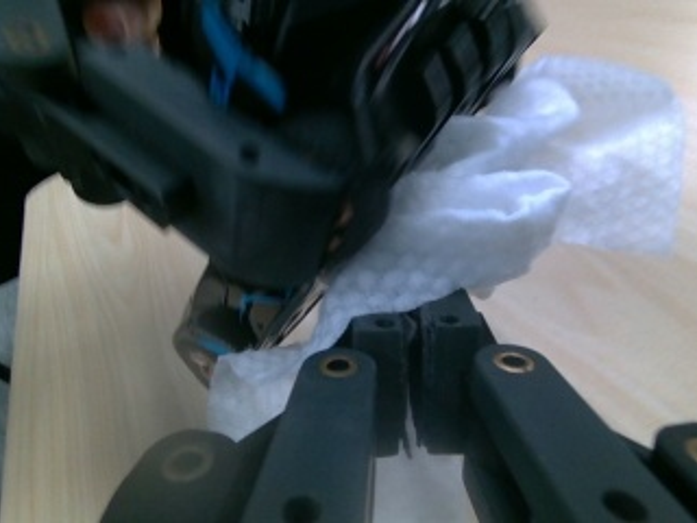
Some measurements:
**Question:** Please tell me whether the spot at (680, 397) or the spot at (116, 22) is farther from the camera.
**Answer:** the spot at (680, 397)

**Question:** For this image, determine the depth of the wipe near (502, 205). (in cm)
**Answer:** 10.8 centimetres

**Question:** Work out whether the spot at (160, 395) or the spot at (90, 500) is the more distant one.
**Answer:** the spot at (160, 395)

